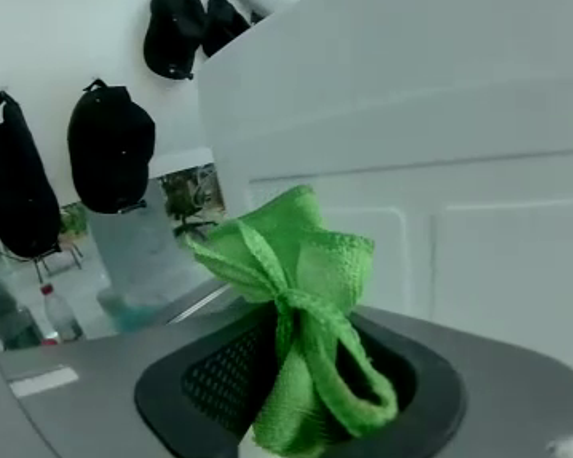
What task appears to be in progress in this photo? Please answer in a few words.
Handling a knotted green cloth

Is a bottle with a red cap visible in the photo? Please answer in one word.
Yes

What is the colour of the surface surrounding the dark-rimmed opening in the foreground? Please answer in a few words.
Grey

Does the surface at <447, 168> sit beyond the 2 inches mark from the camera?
Yes

